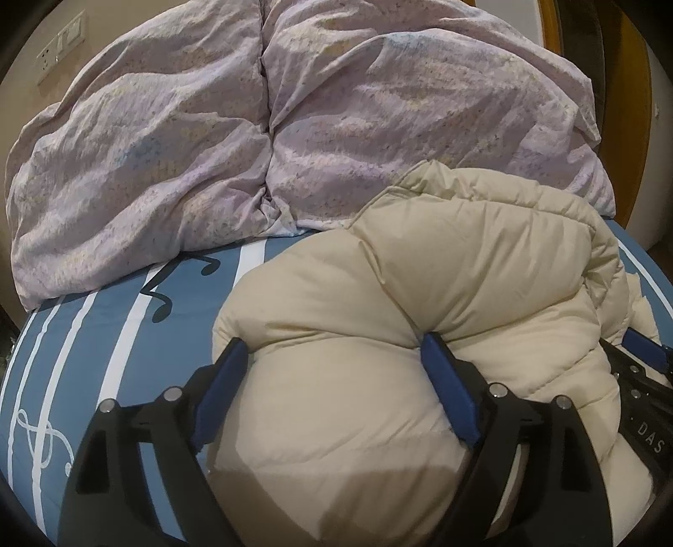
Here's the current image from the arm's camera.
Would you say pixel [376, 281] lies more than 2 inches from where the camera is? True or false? True.
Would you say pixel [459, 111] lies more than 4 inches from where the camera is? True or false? True.
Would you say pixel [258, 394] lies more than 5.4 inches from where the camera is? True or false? False.
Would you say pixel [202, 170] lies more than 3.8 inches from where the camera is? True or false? True.
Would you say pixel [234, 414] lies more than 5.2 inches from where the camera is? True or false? False.
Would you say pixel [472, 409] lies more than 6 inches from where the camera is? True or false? False.
